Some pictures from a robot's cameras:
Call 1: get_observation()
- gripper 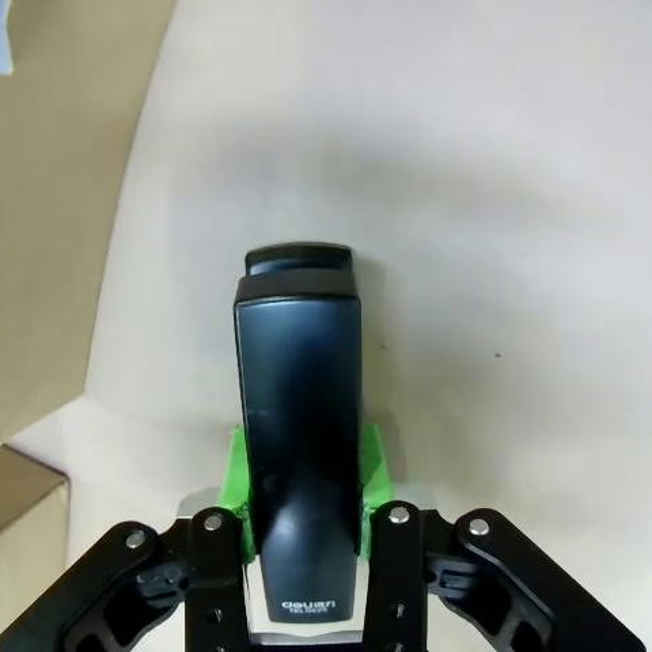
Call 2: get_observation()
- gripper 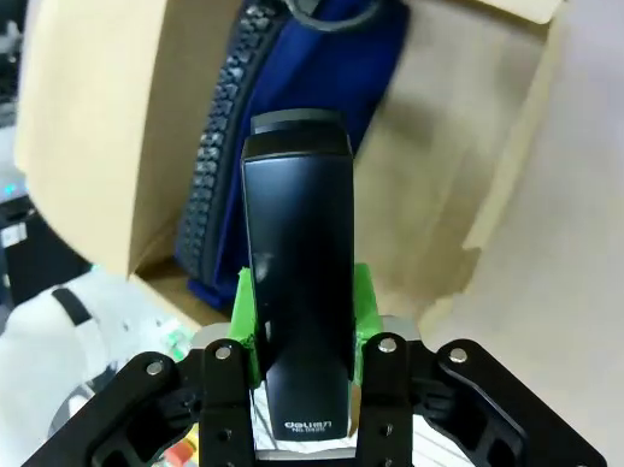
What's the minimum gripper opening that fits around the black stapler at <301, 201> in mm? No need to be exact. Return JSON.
{"result_mm": 26}

